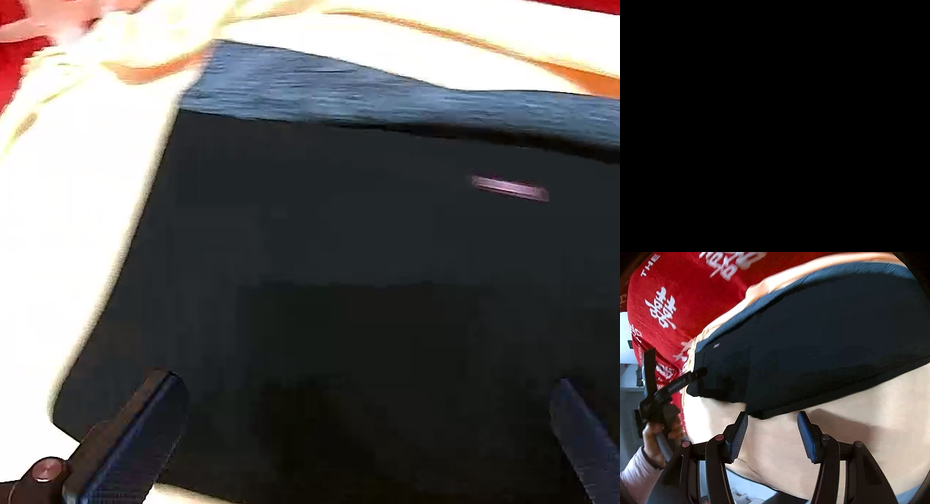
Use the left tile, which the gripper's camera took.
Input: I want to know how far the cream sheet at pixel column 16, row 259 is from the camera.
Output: ~221 mm.
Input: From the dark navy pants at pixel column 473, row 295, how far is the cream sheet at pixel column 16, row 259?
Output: ~240 mm.
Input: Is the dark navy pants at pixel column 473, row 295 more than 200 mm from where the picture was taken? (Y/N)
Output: N.
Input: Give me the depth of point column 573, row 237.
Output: ~147 mm.
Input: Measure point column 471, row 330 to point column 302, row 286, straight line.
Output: ~65 mm.
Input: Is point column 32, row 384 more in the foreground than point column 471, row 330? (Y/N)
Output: N.
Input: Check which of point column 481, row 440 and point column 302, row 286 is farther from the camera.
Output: Point column 302, row 286.
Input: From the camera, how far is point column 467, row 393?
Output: ~146 mm.
